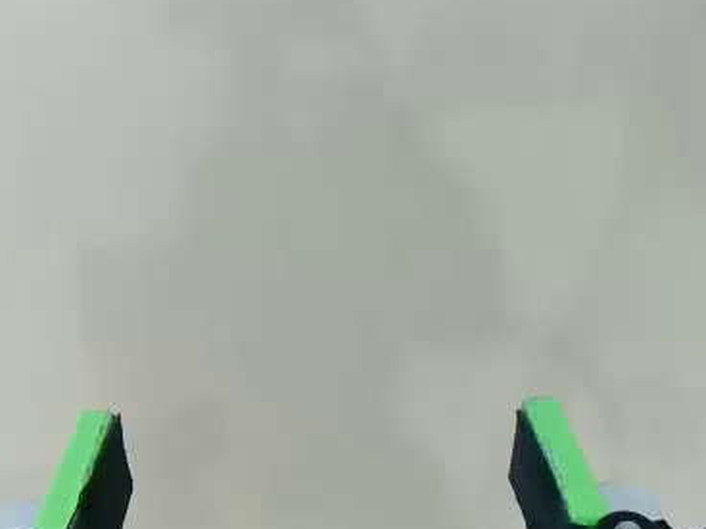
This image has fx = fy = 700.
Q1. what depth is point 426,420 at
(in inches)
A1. 9.9 inches

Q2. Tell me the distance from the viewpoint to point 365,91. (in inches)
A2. 10.3 inches

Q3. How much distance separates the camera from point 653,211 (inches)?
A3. 9.9 inches

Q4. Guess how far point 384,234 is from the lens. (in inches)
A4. 10.1 inches

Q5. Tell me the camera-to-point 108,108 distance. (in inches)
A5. 10.5 inches

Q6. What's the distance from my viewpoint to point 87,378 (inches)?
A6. 10.2 inches

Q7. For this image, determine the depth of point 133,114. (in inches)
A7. 10.4 inches

